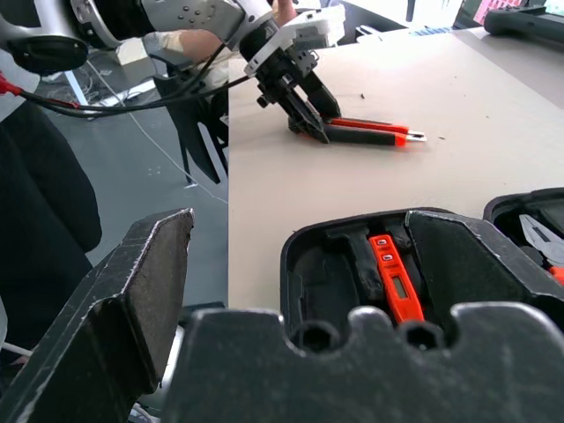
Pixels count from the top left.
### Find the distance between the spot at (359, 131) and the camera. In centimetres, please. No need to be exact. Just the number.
37

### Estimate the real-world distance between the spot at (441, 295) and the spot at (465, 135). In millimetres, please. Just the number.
349

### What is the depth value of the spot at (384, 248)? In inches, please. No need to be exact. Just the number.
10

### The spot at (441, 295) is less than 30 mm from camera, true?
no

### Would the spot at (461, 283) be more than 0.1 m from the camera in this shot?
no

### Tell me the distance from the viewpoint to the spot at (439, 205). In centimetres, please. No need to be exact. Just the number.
30

